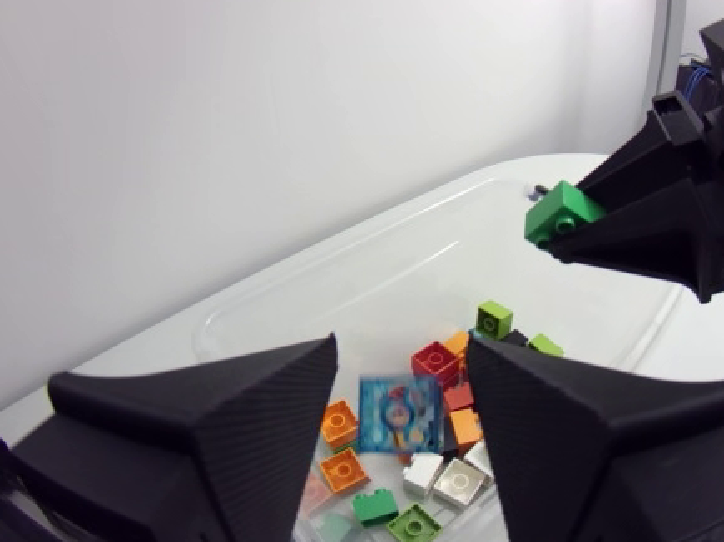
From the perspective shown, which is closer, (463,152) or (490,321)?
(490,321)

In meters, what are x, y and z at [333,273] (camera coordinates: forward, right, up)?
(0.255, -0.019, -0.002)

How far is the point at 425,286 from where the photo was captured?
0.313 m

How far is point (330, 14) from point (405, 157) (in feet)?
0.865

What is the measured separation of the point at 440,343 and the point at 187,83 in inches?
15.07

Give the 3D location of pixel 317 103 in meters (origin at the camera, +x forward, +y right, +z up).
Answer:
(0.455, -0.062, 0.216)

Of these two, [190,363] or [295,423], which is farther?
[190,363]

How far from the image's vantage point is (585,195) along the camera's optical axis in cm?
15.7

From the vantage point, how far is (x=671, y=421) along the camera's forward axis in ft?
0.110

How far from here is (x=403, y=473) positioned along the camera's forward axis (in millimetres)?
267

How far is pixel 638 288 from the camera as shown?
1.329 feet

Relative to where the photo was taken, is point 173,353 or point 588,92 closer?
point 173,353

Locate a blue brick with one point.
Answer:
(395, 416)

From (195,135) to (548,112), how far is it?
2.446 ft

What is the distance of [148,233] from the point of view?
41.6 cm

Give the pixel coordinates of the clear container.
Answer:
[366, 283]

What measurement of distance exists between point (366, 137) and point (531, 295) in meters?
0.319

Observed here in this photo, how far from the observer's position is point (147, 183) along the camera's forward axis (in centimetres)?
38.4

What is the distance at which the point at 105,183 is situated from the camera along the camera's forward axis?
35.2 centimetres
